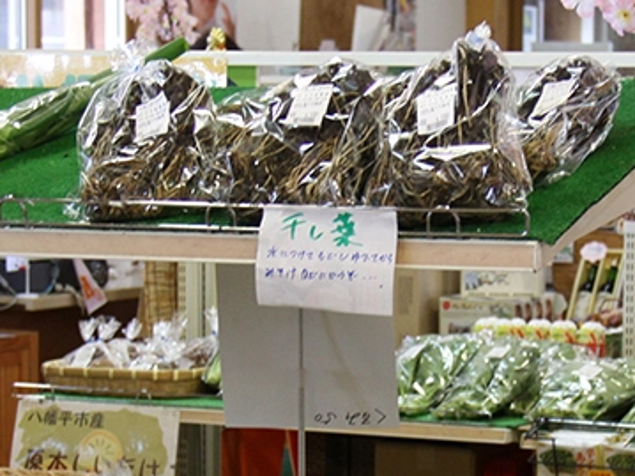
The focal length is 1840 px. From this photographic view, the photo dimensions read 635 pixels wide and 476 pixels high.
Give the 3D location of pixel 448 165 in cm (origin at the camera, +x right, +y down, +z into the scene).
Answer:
(15, -8, 212)

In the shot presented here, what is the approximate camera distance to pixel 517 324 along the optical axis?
6043 millimetres

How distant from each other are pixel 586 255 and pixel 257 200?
4.51 m

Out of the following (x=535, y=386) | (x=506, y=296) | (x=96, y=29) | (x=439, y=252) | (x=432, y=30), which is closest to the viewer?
(x=439, y=252)

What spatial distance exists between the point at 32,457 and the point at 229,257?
3097 millimetres

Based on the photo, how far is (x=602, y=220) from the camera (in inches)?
84.9

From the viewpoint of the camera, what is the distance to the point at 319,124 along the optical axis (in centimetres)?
229

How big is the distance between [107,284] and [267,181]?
6718mm

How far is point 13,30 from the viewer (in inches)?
376

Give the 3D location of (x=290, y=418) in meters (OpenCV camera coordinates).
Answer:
(-0.04, 0.28, 2.82)

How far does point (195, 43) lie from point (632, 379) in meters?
5.98

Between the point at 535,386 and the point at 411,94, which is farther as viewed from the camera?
the point at 535,386

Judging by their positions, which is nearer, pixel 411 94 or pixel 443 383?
pixel 411 94

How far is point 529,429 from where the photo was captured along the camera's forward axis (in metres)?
4.88

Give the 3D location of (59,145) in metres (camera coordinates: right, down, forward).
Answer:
(-0.37, -0.13, 2.67)

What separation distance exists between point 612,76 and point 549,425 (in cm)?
269

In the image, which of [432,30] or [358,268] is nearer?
[358,268]

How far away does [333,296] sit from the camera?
2.10m

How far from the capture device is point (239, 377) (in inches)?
112

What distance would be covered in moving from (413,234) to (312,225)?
0.39 ft

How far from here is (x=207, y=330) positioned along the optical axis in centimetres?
581

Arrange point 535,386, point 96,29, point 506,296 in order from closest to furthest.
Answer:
point 535,386, point 506,296, point 96,29

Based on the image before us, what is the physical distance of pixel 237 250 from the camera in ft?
7.19
